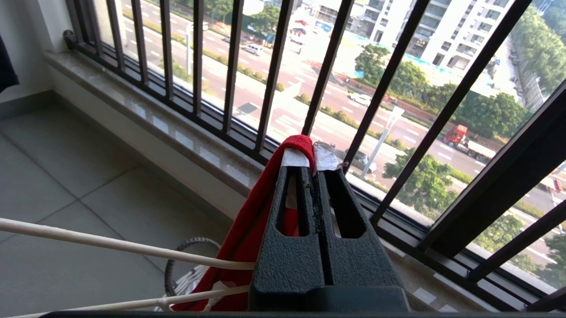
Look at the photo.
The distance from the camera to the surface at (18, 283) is 80 centimetres.
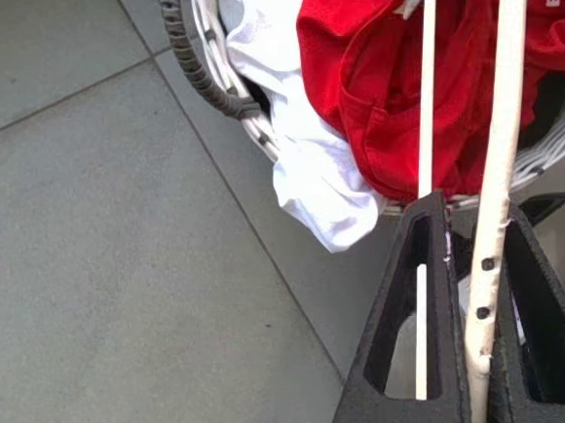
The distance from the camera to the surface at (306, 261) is 83 centimetres.
